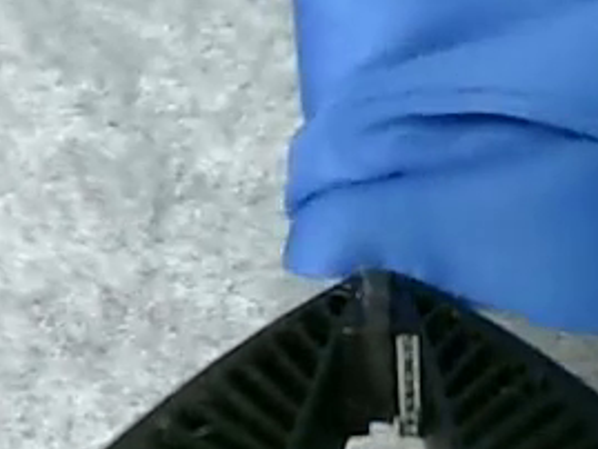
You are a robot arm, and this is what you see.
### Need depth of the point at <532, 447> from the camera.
9.7 cm.

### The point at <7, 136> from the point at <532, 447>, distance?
9.3 cm.

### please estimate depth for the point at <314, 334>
12.2 cm.

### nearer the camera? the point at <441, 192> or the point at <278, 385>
The point at <278, 385>.

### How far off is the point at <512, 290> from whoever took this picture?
13.4 cm.

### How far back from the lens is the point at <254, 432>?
10.3 cm.

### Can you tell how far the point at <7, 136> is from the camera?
15.4 cm.

